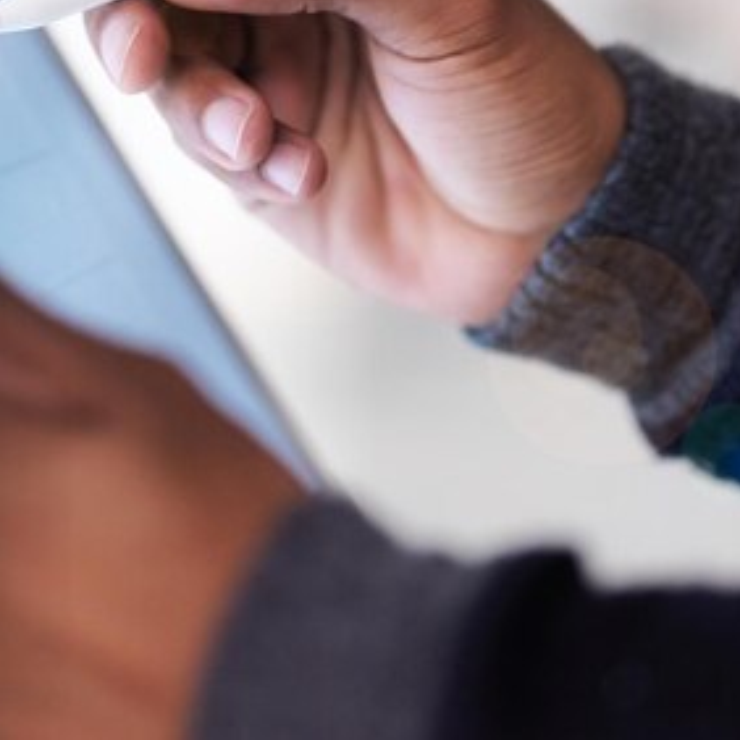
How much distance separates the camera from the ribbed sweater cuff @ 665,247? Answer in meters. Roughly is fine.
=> approximately 0.68 m
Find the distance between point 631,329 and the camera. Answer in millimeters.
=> approximately 682 mm
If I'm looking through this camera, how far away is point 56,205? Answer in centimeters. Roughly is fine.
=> approximately 60 cm
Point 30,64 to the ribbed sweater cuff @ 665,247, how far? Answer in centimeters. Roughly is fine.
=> approximately 17 cm
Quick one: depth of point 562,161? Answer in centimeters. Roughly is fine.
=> approximately 66 cm
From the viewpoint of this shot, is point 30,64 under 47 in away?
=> yes
